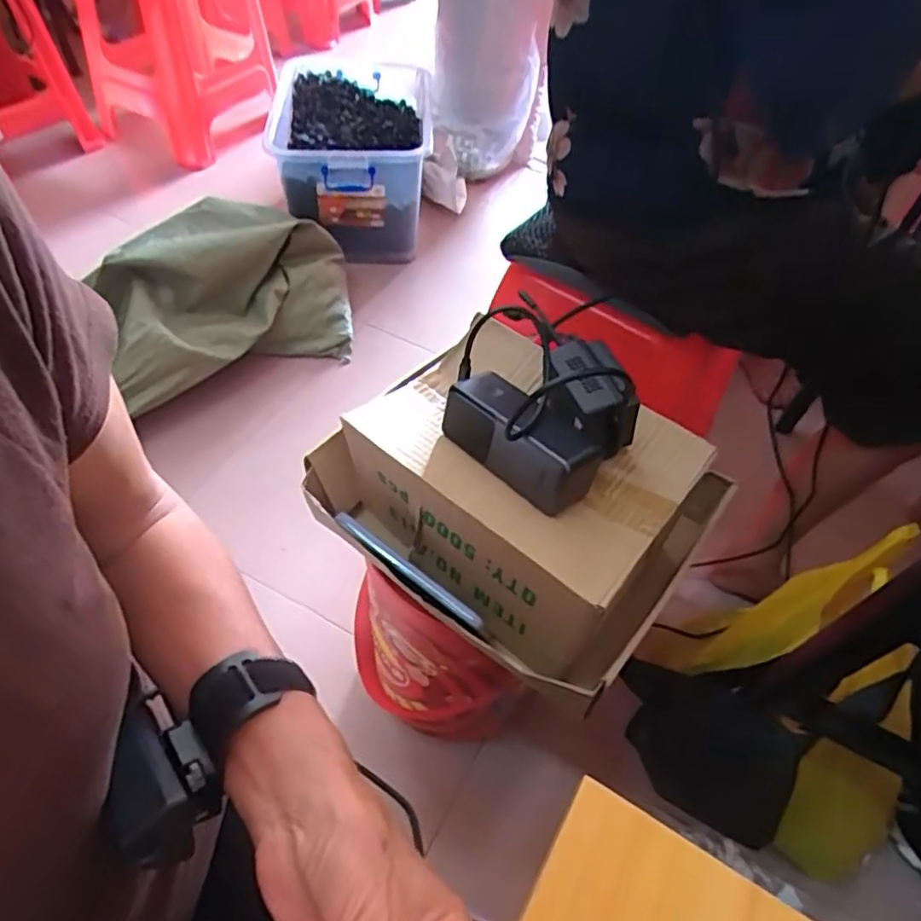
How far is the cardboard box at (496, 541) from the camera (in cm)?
60.0
